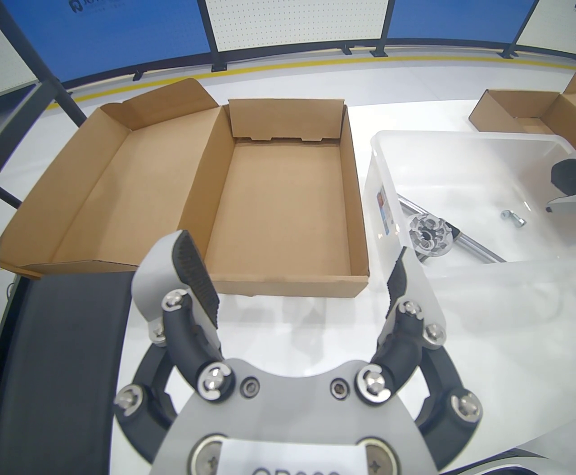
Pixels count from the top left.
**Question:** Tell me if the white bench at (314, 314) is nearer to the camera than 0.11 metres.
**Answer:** Nope.

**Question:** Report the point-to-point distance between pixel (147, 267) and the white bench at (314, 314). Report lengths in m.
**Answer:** 0.215

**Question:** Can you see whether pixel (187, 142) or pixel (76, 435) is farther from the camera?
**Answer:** pixel (187, 142)

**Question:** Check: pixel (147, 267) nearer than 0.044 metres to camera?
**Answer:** Nope.

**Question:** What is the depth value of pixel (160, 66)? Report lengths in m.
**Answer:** 1.337

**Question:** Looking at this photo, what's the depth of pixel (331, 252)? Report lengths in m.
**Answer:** 0.299

